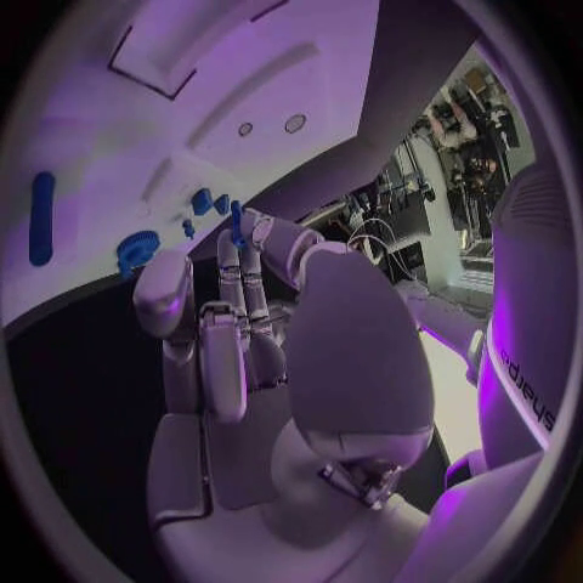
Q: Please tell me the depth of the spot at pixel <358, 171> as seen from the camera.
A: ~14.5 inches
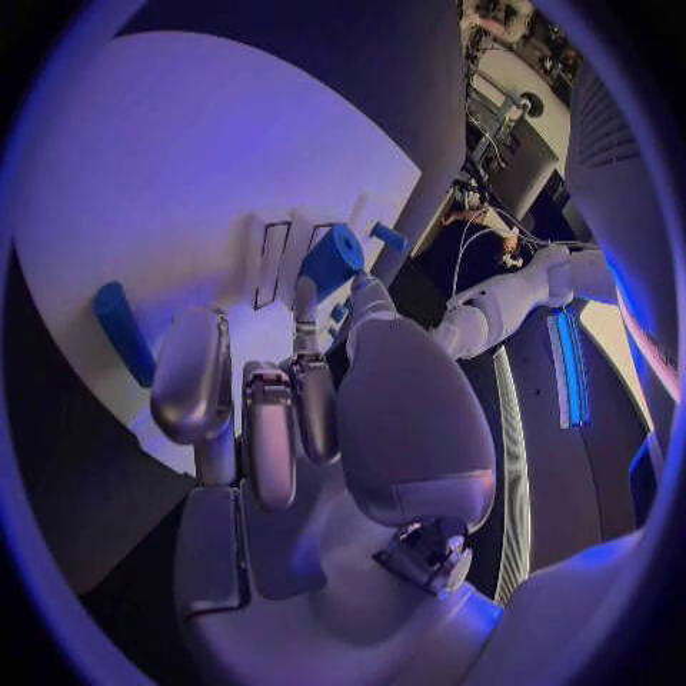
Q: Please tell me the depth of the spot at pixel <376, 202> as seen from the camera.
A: ~7.6 inches
